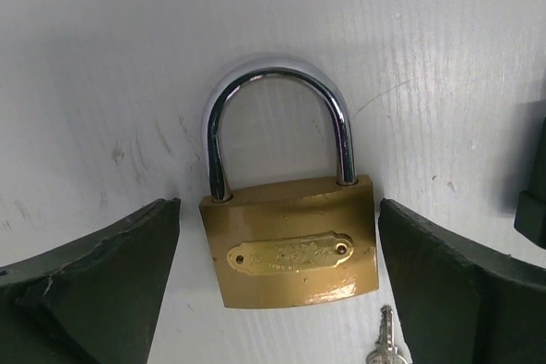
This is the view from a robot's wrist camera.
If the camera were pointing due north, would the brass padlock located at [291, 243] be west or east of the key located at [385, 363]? west
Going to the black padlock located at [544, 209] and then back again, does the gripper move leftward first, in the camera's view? no
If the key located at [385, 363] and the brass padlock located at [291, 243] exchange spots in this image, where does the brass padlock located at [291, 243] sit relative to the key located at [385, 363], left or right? right
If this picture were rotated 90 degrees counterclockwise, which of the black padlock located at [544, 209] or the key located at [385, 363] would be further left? the black padlock
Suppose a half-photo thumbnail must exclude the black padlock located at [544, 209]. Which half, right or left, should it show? left
